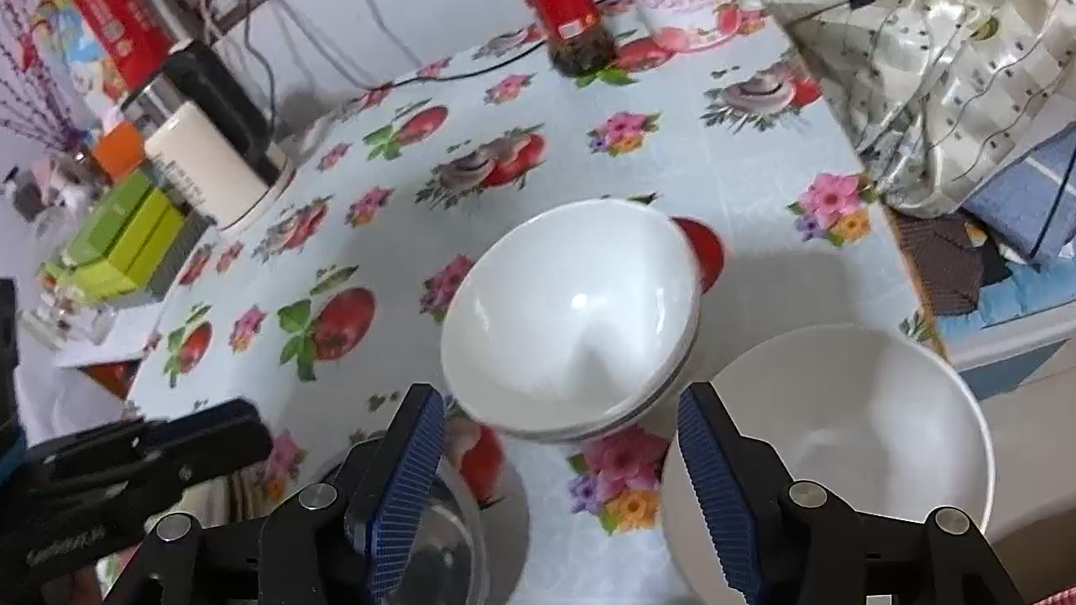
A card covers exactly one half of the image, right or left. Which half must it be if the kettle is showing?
Right.
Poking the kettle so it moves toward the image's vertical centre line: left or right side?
Left.
